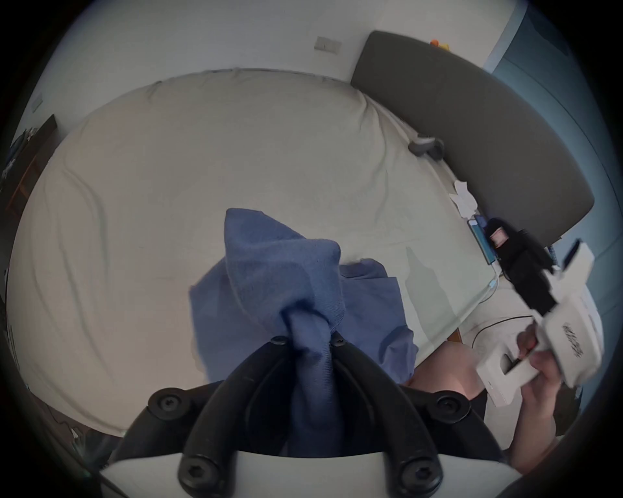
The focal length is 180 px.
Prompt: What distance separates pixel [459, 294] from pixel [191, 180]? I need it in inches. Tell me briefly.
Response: Just about 23.1 inches.

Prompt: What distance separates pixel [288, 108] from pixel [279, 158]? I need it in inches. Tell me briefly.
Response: Just about 11.7 inches.

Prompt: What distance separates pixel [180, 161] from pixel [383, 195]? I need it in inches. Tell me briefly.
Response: Just about 17.2 inches.

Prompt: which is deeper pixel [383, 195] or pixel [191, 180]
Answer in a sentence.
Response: I'd go with pixel [383, 195].

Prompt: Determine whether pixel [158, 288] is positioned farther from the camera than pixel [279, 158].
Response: no

